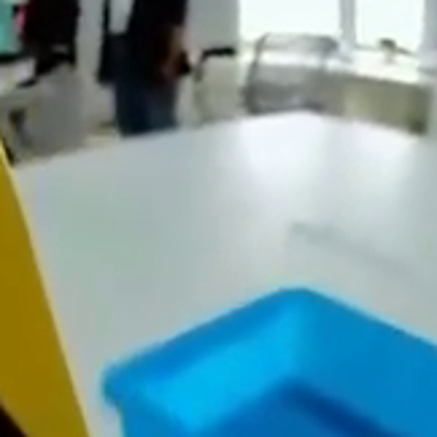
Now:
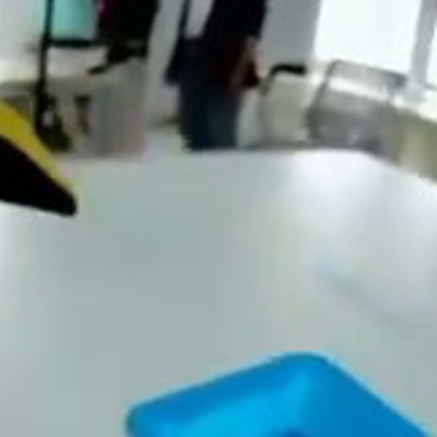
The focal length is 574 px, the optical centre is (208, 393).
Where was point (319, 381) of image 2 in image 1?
[311, 316]
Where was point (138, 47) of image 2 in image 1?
[66, 52]
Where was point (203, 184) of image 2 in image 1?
[153, 161]
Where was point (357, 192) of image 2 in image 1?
[312, 146]
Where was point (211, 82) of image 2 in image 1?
[144, 76]
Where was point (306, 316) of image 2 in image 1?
[281, 266]
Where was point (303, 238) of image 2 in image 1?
[263, 195]
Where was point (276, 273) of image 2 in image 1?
[242, 231]
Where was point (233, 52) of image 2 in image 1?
[160, 44]
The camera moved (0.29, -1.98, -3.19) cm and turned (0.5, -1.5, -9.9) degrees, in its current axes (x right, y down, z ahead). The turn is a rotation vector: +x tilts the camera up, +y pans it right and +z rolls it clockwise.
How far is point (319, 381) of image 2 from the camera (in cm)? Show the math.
In image 1: (311, 316)
Lens distortion: small
Corrected for the turn = (311, 316) rotated by (-0.5, 1.5, 9.9) degrees = (338, 341)
Disparity in y = 341 - 381 = -40 px
Pixels from centre = 341 - 393 = -52 px
Depth = (focal length * move down - pixels from centre * move ahead) / disparity = (574 * (-1.98) - (-52) * (-3.19)) / (-40) = (-1136.52 - 165.88) / (-40) = -1302.4 / (-40) = 32.6 cm
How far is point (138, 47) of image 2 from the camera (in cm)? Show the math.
In image 1: (66, 52)
Lens distortion: too large to triangulate
Depth by eye: about 219.3 cm
